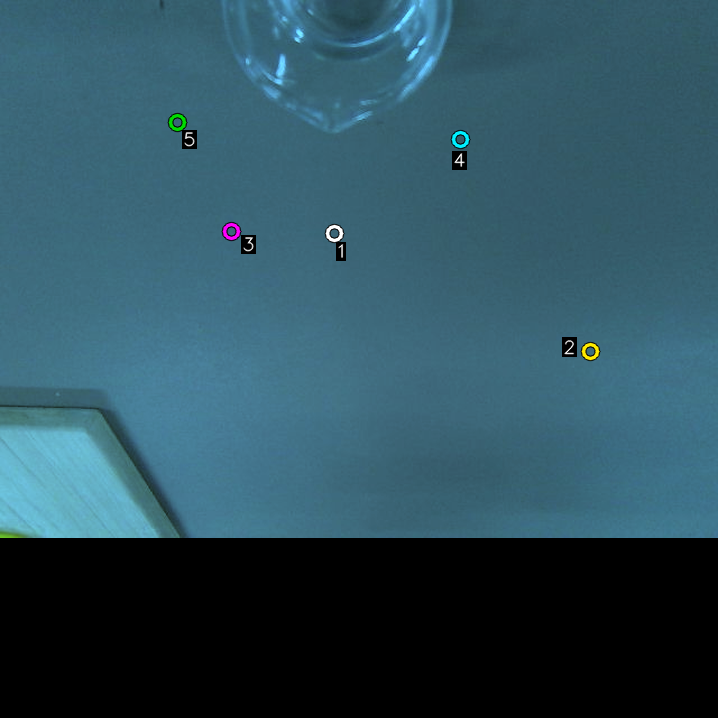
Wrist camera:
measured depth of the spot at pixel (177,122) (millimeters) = 201
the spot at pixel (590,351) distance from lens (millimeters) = 271
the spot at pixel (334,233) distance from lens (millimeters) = 231
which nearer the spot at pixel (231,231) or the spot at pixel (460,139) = spot at pixel (460,139)
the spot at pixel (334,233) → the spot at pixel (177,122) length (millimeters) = 78
